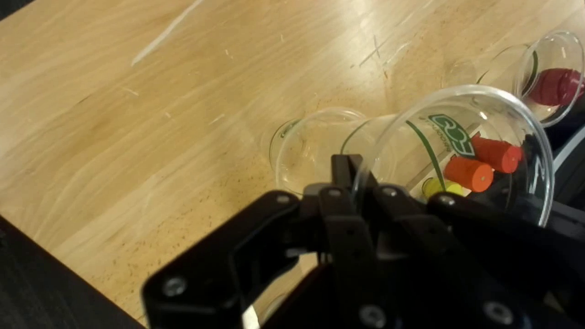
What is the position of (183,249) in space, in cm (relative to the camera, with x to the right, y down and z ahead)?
(-10.6, 8.2, 32.5)

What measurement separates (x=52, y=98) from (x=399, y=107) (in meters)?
0.333

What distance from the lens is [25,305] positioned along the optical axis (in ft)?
3.398

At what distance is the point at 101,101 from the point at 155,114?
0.042 m

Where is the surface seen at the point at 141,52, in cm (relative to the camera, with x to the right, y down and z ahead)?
(-12.8, -9.5, 28.4)

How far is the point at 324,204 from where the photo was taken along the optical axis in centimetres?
11.6

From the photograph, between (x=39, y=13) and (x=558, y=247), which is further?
(x=39, y=13)

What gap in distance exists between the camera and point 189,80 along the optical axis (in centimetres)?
30.0

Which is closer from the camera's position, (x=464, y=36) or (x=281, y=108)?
(x=281, y=108)

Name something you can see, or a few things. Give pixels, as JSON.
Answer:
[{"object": "clear plastic cup", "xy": [450, 137]}]

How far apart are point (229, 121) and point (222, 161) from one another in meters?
0.039

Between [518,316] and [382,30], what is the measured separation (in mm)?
341

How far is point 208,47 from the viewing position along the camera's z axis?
30.0 centimetres

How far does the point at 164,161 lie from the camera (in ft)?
1.001

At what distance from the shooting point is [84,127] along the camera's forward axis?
28.0 centimetres

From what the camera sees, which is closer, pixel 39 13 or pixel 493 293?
pixel 493 293

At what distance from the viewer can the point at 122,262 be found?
0.308 m

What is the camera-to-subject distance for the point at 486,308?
0.223 ft
